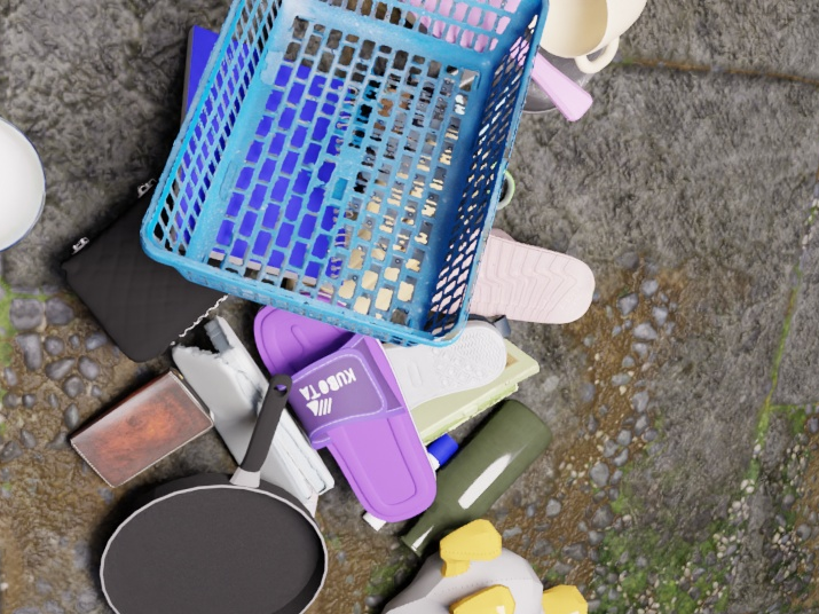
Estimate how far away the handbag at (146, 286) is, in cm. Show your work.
Opposite edges: (78, 238), (167, 350)
Physical span parallel to the image plane ~ 13.1 cm
Span in the image = sqrt((167 - 78)**2 + (350 - 238)**2) = 143 px
Focal length ~ 1050 px
Distance from the camera = focal length * physical span / span in the image = 1050 * 13.1 / 143 = 96.2 cm
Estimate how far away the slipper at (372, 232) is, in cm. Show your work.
Opposite edges: (262, 238), (485, 237)
Physical span parallel to the image plane ~ 21.7 cm
Span in the image = sqrt((485 - 262)**2 + (238 - 237)**2) = 223 px
Distance from the camera = focal length * physical span / span in the image = 1050 * 21.7 / 223 = 102.2 cm
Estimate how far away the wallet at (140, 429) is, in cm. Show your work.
Opposite edges: (87, 465), (195, 396)
Physical span parallel to the image plane ~ 12.3 cm
Span in the image = sqrt((195 - 87)**2 + (465 - 396)**2) = 128 px
Distance from the camera = focal length * physical span / span in the image = 1050 * 12.3 / 128 = 100.9 cm
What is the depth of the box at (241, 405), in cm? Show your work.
Opposite edges: (199, 348), (313, 515)
Physical span parallel to the image plane ~ 19.9 cm
Span in the image = sqrt((313 - 199)**2 + (515 - 348)**2) = 202 px
Distance from the camera = focal length * physical span / span in the image = 1050 * 19.9 / 202 = 103.4 cm
